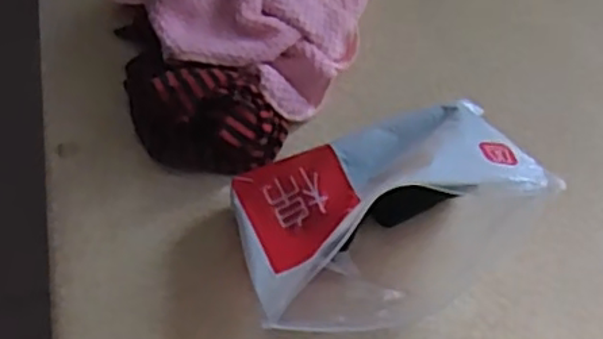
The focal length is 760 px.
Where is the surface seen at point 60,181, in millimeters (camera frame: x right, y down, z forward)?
(-209, 10, 656)

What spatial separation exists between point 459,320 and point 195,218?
229mm

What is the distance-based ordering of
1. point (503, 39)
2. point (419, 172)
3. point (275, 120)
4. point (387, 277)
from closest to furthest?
point (419, 172), point (387, 277), point (275, 120), point (503, 39)

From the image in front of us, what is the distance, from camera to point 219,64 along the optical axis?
668mm

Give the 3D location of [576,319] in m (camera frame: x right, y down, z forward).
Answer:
(0.219, 0.119, 0.604)

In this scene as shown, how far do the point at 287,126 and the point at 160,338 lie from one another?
0.21m

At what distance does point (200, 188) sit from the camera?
646 mm

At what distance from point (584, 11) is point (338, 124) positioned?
11.12 inches

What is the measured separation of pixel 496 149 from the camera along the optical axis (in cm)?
57.5

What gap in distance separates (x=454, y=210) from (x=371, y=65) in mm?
178

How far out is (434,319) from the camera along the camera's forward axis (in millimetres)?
591

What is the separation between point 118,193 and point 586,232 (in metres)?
0.40

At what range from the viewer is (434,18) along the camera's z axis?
75.3cm

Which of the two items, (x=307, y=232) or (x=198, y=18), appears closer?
(x=307, y=232)

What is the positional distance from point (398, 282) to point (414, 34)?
10.53 inches

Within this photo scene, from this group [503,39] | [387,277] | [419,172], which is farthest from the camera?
[503,39]

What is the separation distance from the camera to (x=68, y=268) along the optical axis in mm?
612

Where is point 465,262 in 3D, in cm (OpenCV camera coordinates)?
(13.0, 7.4, 60.0)

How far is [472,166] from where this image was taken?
554 mm

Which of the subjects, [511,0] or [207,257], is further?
[511,0]

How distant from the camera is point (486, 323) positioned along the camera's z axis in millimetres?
594

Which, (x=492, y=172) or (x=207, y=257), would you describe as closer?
(x=492, y=172)

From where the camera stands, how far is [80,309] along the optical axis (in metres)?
0.59
